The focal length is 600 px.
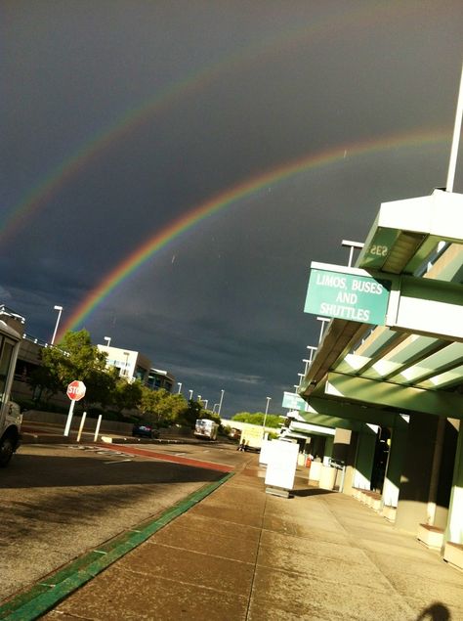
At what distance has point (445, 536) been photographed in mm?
12898

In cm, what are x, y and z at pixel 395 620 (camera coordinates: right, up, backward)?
(169, -320, -616)

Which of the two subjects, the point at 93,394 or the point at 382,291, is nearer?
the point at 382,291

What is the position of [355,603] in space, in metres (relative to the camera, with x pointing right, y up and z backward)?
(1.37, -3.26, -6.64)

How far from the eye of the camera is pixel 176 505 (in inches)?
483

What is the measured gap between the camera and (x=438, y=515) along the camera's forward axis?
54.4ft

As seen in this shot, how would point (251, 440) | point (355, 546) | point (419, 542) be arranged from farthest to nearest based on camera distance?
1. point (251, 440)
2. point (419, 542)
3. point (355, 546)

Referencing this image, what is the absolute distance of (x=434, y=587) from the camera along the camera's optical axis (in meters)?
8.69

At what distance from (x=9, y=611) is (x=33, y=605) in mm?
246

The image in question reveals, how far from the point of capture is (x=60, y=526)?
8047 millimetres

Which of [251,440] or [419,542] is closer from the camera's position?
[419,542]

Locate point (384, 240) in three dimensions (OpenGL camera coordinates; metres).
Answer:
(2.02, 0.93, -7.90)

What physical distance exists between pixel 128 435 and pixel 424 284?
163 feet

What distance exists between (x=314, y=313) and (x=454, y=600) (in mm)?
4311

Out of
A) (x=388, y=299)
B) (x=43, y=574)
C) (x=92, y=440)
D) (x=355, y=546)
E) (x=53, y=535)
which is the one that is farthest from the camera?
(x=92, y=440)

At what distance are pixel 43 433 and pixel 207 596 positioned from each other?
21860 mm

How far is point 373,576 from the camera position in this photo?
8523 millimetres

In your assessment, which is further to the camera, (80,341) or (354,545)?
(80,341)

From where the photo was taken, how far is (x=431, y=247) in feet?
25.9

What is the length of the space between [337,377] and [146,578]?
13.0m

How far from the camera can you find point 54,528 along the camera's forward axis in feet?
25.8

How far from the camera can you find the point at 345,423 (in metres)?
32.1

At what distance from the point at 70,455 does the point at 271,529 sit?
10.3m
